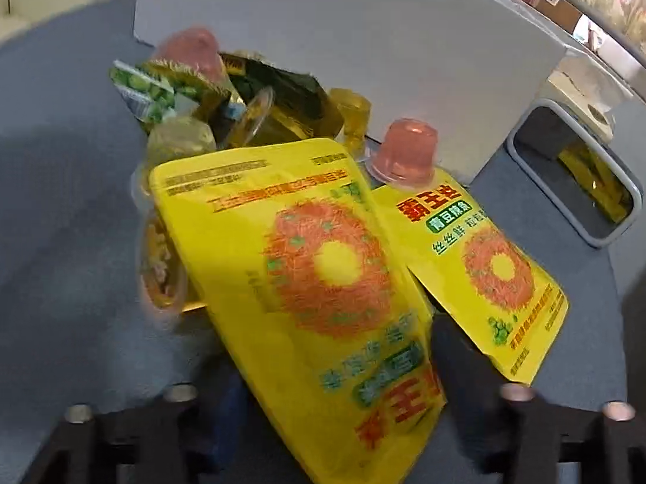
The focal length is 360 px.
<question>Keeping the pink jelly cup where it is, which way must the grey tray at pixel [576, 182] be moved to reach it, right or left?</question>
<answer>Left.</answer>
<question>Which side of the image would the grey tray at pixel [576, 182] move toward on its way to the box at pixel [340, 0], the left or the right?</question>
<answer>Left.</answer>
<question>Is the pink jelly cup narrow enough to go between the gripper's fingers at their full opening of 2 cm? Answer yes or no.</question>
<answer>No.</answer>
